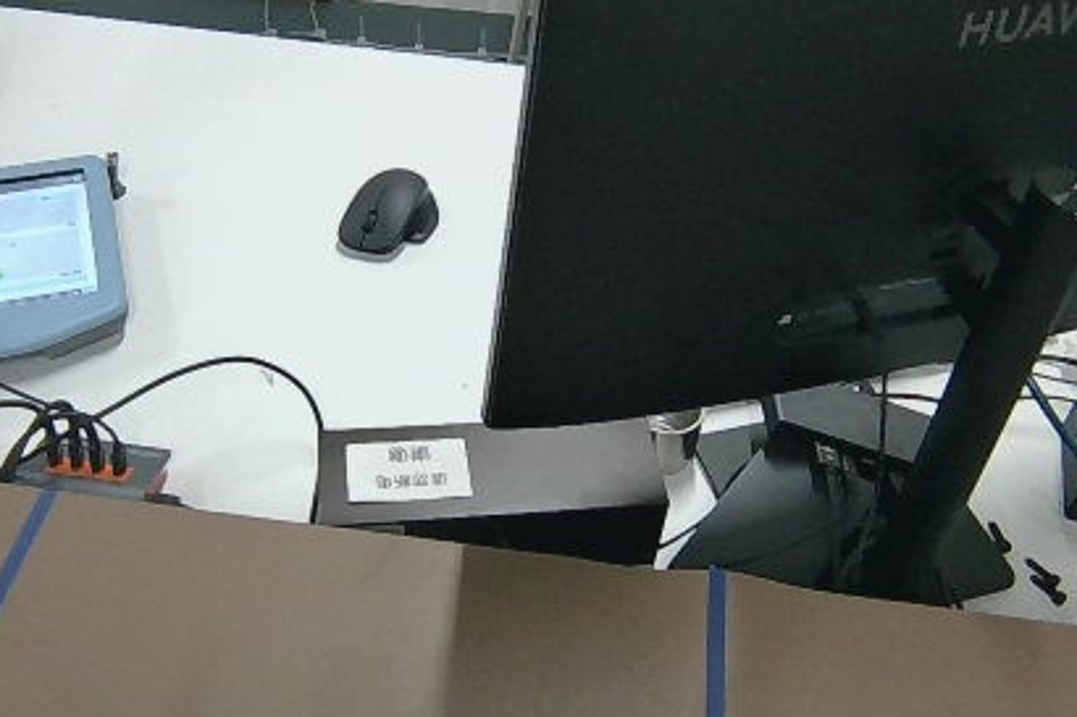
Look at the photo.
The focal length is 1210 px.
Toward which side of the image, left or right, must the black monitor move to be horizontally centred?
=> left
If the robot picked up the black monitor, which horizontal direction would it need to carry it to reach the mouse?
=> left
Suppose the fingers open to 52 millimetres. Is the mouse too wide to slip between them? Yes or no?
=> yes
Does sliding the mouse across to the black monitor bring it closer to the camera or take it farther from the camera?
=> closer
